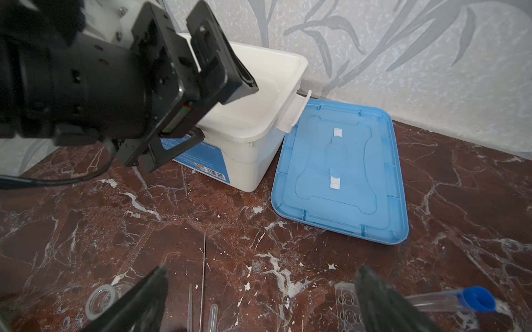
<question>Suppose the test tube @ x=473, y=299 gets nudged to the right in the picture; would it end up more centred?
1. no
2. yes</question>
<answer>1. no</answer>
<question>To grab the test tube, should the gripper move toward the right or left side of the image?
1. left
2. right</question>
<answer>2. right</answer>
